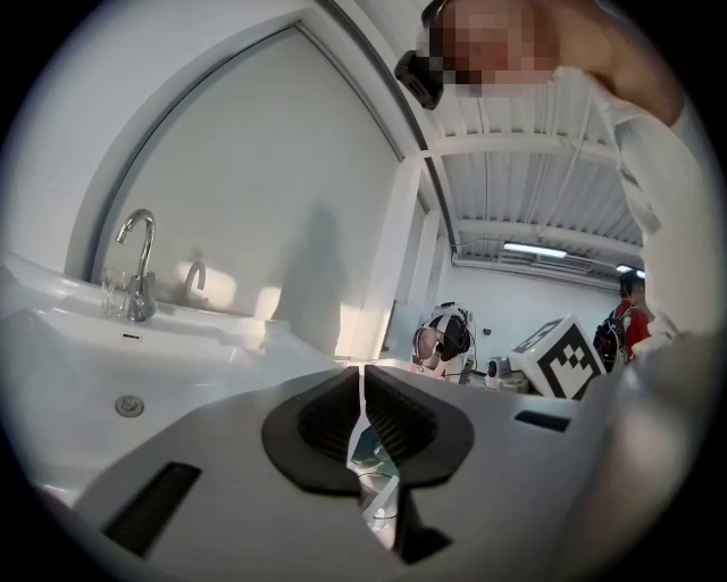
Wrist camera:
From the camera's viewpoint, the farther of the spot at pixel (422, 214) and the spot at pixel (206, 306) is the spot at pixel (422, 214).
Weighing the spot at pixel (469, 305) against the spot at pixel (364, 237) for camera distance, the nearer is the spot at pixel (364, 237).
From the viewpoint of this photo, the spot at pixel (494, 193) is 176 centimeters away.
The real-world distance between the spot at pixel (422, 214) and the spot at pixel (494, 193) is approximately 105 centimeters.
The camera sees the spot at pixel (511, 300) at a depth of 285 centimeters.
